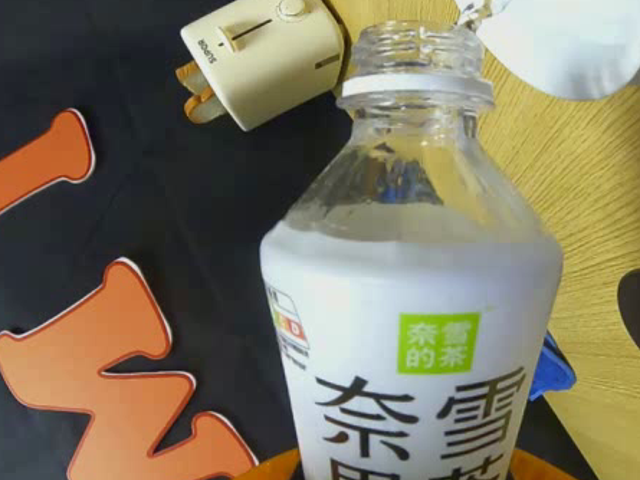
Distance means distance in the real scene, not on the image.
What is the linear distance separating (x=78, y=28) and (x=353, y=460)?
609 mm

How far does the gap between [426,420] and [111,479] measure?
0.607 metres

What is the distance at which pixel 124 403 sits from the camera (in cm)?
52.0

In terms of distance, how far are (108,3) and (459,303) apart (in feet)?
1.996

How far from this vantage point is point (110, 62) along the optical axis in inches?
19.46

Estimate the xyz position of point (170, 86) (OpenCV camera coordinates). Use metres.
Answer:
(-0.193, -0.217, 0.531)

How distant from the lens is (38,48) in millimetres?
454

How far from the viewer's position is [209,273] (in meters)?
0.593

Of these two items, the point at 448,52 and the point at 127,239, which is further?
the point at 127,239

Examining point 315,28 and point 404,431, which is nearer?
point 404,431

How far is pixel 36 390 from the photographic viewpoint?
51.5 centimetres

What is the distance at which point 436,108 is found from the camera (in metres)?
0.086

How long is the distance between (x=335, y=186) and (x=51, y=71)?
0.568m

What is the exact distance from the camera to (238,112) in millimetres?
501

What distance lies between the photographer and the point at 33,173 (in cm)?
50.5

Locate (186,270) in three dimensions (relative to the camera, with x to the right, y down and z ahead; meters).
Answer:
(-0.175, 0.044, 0.582)

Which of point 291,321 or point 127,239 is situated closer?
point 291,321
